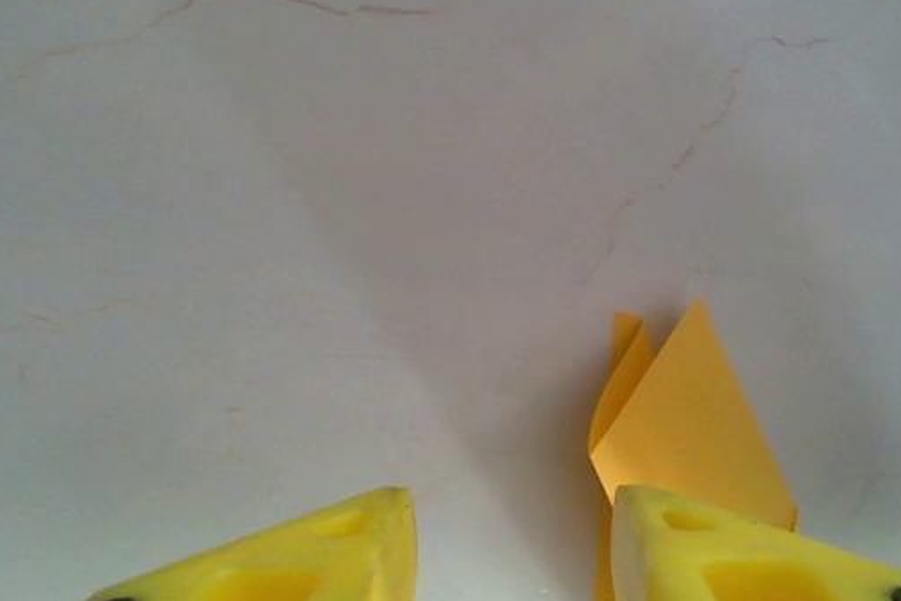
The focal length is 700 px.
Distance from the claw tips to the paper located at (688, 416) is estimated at 0.174 metres.
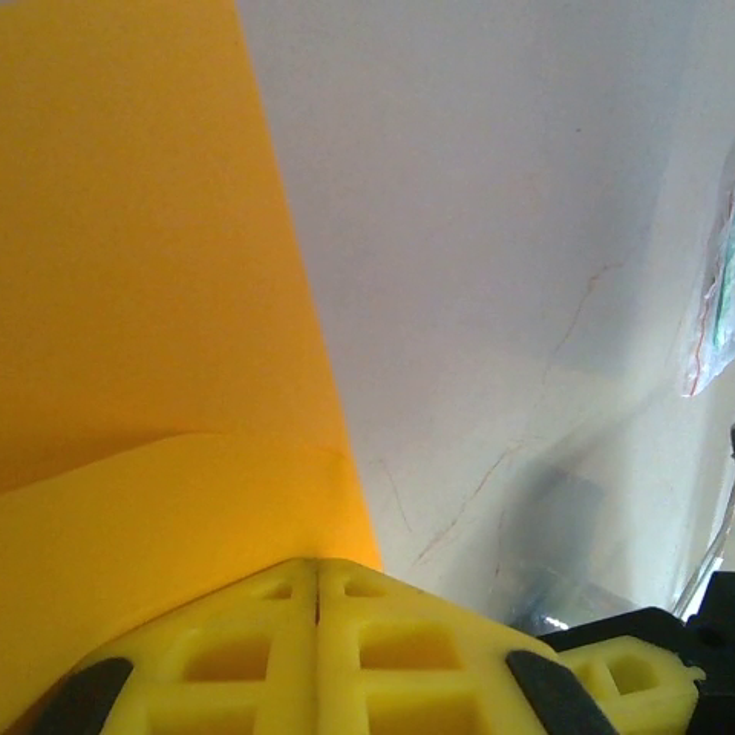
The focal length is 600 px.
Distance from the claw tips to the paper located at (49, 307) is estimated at 0.061 metres.
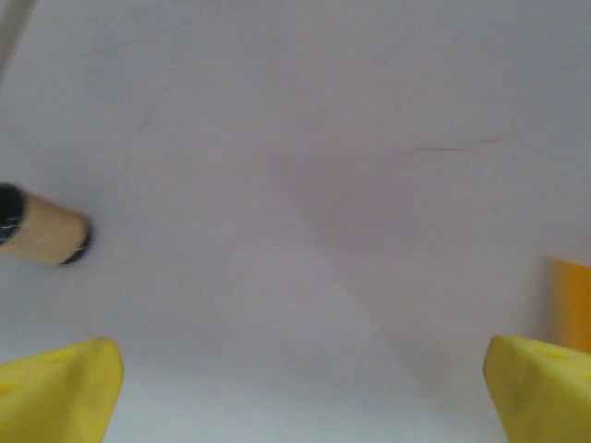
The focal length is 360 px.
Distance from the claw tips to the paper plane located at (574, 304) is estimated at 0.181 metres.
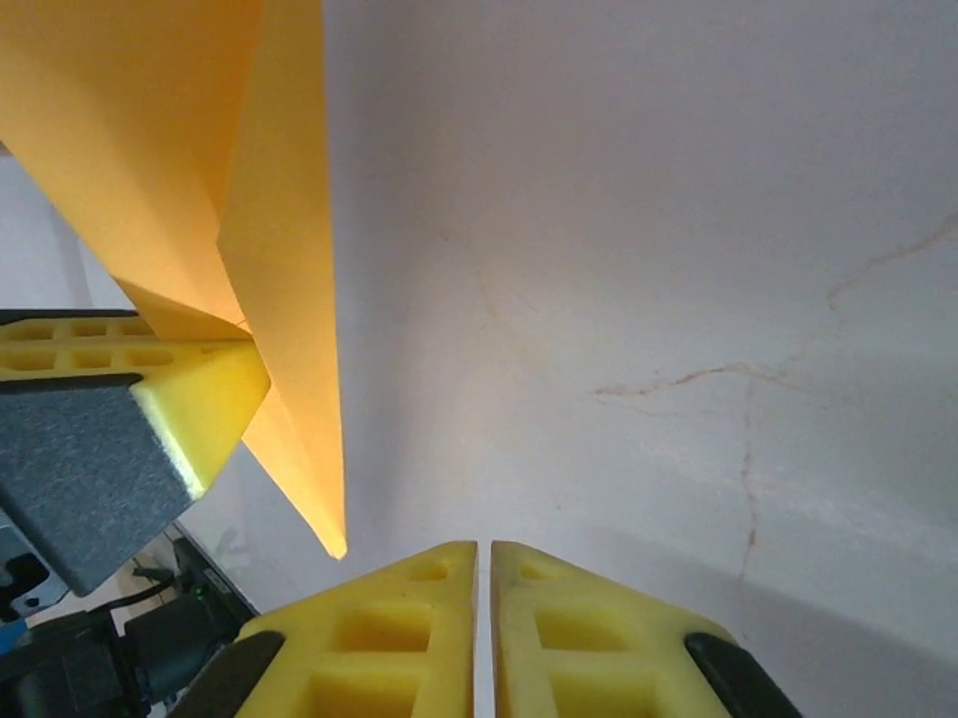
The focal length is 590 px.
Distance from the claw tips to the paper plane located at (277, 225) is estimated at 0.092 metres.
